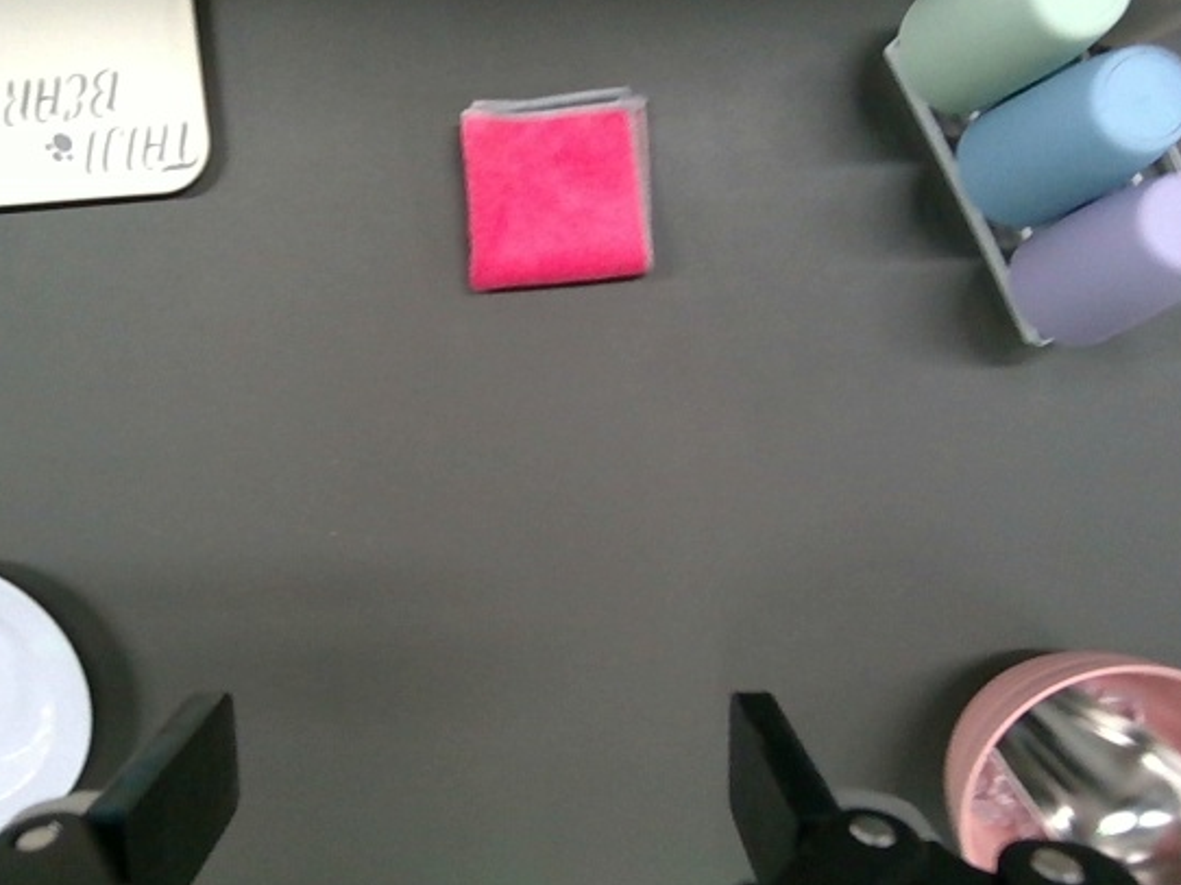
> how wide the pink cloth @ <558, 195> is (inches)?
Roughly 4.8 in.
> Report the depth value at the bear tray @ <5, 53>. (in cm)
I'd estimate 56.9 cm.
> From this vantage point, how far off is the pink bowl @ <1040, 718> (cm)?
Looks like 57.3 cm.
